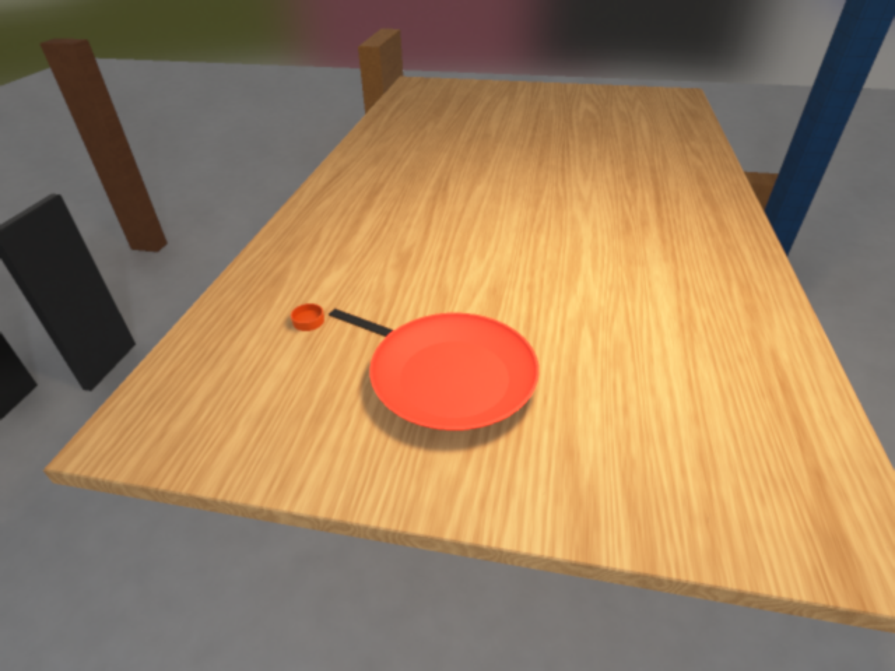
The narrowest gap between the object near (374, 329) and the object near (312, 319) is 0.007 m.
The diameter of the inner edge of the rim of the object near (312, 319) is 0.047 m.
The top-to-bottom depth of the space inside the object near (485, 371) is 0.025 m.
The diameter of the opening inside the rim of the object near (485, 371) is 0.223 m.
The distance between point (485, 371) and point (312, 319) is 0.296 m.
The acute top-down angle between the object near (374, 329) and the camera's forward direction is 60 degrees.
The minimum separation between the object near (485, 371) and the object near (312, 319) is 0.126 m.
